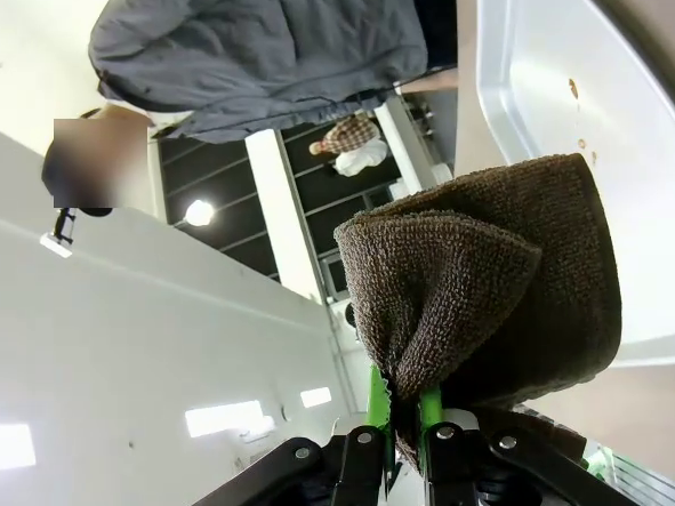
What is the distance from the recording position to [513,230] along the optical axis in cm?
11.7

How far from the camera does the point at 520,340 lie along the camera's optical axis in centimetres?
12.3

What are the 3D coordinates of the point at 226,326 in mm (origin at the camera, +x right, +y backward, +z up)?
(-898, -3264, -592)

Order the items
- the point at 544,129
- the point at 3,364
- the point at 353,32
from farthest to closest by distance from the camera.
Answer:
the point at 3,364 → the point at 353,32 → the point at 544,129

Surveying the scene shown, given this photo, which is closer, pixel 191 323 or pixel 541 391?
pixel 541 391

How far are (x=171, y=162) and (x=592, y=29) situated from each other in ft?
21.699

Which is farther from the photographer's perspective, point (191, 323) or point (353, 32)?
point (191, 323)

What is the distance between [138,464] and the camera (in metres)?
1.760

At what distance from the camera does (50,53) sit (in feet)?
10.937

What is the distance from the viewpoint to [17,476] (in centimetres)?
108.2

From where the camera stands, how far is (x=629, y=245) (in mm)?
292

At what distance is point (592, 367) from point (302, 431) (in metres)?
4.044

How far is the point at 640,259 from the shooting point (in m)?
0.280

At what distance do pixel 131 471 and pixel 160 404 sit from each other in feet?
1.613

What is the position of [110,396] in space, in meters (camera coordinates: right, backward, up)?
(-1.143, -1.797, -0.721)

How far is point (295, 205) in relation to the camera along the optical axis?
6189mm

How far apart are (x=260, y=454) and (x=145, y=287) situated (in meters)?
1.543
